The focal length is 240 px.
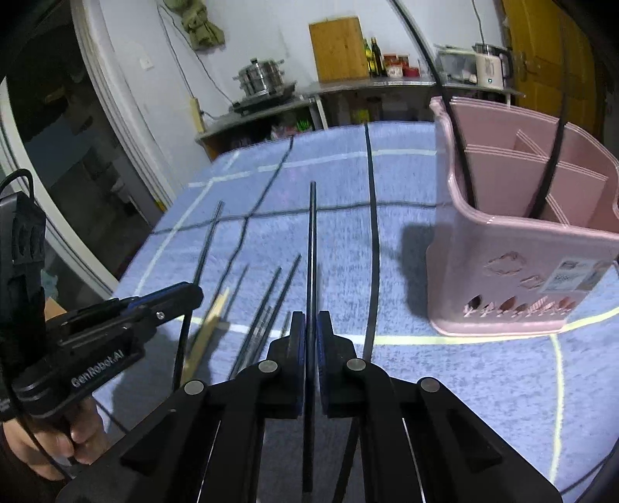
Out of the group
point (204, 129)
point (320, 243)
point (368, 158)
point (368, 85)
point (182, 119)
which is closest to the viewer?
point (320, 243)

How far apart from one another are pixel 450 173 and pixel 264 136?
4.548ft

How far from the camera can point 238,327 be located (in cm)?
20.7

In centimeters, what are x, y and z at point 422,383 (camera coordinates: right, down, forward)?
(3.8, 4.1, 6.5)

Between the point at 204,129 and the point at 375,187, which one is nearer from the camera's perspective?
the point at 375,187

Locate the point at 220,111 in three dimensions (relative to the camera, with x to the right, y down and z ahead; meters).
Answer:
(-0.584, -1.007, 1.302)

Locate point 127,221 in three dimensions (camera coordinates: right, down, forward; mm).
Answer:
(-2322, -508, 2398)

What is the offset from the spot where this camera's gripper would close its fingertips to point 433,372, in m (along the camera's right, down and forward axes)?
(0.086, 0.041, 0.005)

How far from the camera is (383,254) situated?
8.46 inches

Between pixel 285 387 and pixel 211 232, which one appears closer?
pixel 285 387

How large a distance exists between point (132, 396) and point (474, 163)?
1.162 feet

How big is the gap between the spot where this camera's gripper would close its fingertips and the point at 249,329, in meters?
0.094

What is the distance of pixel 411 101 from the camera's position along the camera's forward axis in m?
1.099

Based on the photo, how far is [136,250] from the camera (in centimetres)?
179.4

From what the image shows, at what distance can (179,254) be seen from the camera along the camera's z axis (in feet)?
1.024

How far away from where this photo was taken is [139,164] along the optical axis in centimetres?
98.3

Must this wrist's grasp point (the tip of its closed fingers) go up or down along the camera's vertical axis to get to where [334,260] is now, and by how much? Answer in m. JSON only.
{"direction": "up", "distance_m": 0.036}

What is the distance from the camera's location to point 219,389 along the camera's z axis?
6.8cm

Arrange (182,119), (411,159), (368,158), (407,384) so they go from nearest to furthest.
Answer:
(407,384) → (411,159) → (368,158) → (182,119)

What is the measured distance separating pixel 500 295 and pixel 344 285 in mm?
129

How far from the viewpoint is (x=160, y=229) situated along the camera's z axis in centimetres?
38.8

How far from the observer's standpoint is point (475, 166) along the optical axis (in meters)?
0.099

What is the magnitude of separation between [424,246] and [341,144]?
29.0 centimetres

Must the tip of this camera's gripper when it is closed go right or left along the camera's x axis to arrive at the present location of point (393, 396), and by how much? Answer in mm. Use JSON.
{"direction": "right", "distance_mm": 25}

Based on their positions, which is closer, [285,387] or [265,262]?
[285,387]

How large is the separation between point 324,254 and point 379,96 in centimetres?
136.7

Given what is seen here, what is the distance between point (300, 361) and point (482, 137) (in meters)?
0.181
